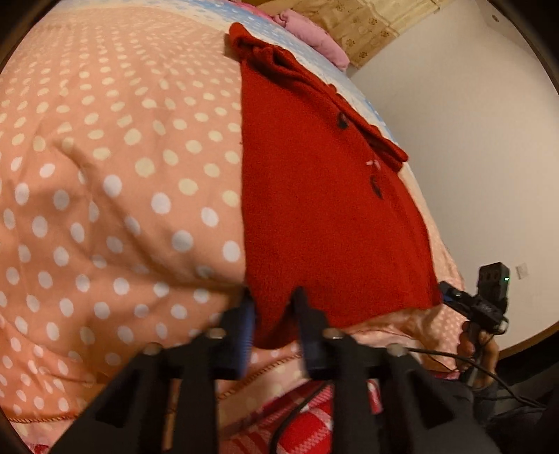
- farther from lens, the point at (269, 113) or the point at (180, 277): The point at (269, 113).
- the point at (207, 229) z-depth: 9.4 cm.
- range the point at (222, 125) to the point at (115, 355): 15.5 cm.
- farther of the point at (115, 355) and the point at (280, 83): The point at (280, 83).
